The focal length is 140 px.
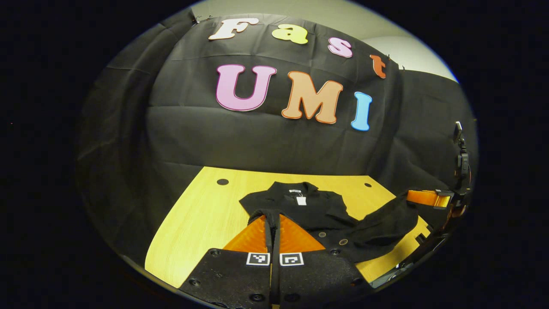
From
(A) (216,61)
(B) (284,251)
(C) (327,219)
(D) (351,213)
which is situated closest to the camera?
(B) (284,251)

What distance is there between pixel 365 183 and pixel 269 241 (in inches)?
33.59

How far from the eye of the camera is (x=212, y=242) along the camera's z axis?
0.815 feet

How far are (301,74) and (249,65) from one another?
10.70 inches

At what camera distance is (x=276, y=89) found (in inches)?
23.71

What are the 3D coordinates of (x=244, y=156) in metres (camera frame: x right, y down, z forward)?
(-0.155, 0.005, 0.693)

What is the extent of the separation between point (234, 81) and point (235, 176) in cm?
53.6

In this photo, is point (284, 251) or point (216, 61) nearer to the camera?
point (284, 251)

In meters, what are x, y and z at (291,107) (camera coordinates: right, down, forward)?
(0.086, -0.279, 0.645)

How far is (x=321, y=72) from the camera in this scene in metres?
0.58

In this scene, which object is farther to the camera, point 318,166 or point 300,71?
point 318,166

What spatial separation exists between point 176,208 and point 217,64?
0.77 meters

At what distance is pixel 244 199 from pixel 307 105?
1.916ft

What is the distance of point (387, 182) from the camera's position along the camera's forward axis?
0.67m

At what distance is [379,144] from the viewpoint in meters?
0.76

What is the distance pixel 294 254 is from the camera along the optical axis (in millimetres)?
64

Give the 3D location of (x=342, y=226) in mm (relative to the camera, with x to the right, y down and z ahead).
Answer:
(204, 241, 318)

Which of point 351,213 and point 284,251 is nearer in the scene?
point 284,251

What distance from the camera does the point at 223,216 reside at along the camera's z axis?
1.147 feet

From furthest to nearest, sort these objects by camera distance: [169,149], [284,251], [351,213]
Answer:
[169,149]
[351,213]
[284,251]

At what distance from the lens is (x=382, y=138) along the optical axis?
73.7cm

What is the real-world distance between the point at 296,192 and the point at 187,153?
0.59m

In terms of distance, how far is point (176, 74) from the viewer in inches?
18.80
